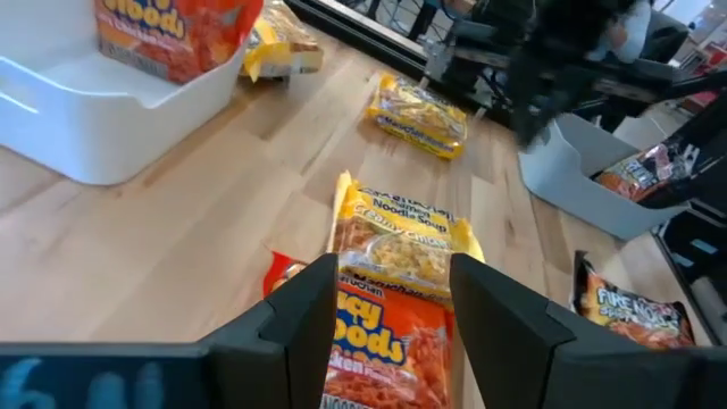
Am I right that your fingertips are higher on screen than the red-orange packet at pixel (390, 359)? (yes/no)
yes

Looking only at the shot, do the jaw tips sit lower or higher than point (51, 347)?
higher

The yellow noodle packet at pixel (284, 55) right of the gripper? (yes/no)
no

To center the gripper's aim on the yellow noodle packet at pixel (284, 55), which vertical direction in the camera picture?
up

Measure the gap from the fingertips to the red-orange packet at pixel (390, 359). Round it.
approx. 0.12 metres

